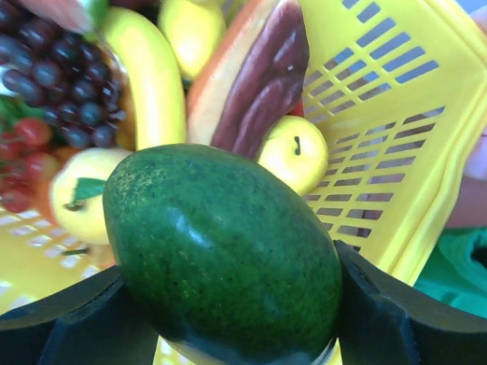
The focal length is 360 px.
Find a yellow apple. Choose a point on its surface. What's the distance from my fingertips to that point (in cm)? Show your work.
Where the fingertips would meet: pixel (250, 248), depth ≈ 14.9 cm
Yellow apple: pixel (294, 151), depth ≈ 33.4 cm
Ahead = object depth − fingertip depth = 33.4 − 14.9 = 18.5 cm
Right of the fingertips ≈ 3.2 cm
Down from the fingertips ≈ -6.5 cm
Total distance = √(ahead² + right² + down²) = √(18.5² + 3.2² + (-6.5)²) = 19.9 cm
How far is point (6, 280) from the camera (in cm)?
21.2
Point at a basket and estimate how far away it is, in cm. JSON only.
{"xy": [404, 89], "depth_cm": 30.6}
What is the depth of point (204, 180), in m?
0.087
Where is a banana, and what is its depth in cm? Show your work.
Position in the image: (145, 54)
Edge pixels: (128, 80), (177, 65)
Size in pixels = √((177 − 128)² + (80 − 65)²) = 51 px
True size ≈ 3.7 cm
Distance from the camera = focal length × true size ÷ size in pixels = 360 × 3.7 ÷ 51 = 26.1 cm
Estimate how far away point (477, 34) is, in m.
0.241
